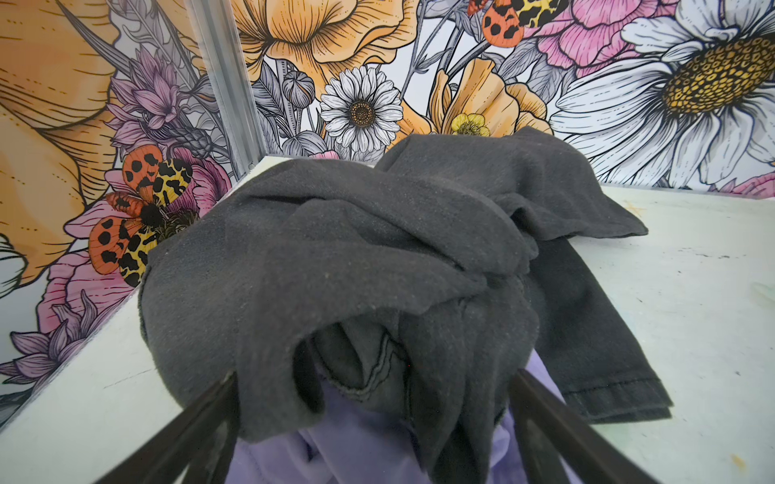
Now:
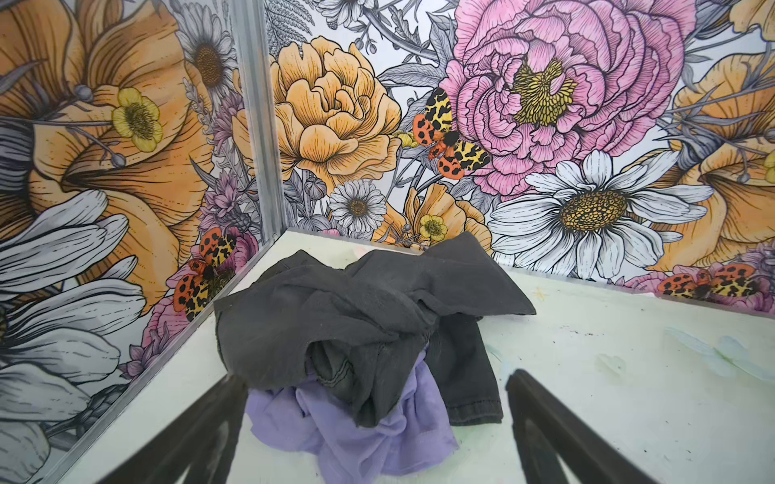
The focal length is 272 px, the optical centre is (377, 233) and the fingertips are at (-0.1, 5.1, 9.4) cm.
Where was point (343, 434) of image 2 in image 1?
out of view
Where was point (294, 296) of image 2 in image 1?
[268, 218]
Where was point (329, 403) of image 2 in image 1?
[360, 429]
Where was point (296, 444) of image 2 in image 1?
out of view
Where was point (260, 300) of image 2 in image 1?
[210, 236]
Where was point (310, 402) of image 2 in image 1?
[318, 431]
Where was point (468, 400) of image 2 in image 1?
[601, 381]
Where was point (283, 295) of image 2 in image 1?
[247, 219]
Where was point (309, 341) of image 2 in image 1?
[315, 310]
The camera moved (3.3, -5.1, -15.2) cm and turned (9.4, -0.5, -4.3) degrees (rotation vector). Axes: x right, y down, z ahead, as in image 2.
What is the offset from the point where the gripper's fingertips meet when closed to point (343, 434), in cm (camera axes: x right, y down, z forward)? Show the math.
Match in image 1: out of view, so can't triangulate
Depth ≈ 24.4 cm
Right of the camera ≈ -3.1 cm
Down from the camera ≈ 16.9 cm
Offset = (right, down, depth) - fingertips = (-3.1, 16.9, 24.4) - (-0.1, 5.1, 9.4) = (-3.0, 11.8, 15.0) cm
Between the fingers? no
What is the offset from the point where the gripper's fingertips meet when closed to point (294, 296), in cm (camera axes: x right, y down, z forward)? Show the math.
Match in image 1: (268, 218)
Lens distortion: small, but non-square pixels can throw off triangulation
Depth ≈ 29.4 cm
Right of the camera ≈ -9.0 cm
Down from the camera ≈ 6.4 cm
Offset = (right, down, depth) - fingertips = (-9.0, 6.4, 29.4) - (-0.1, 5.1, 9.4) = (-8.9, 1.3, 20.0) cm
Between the fingers? no
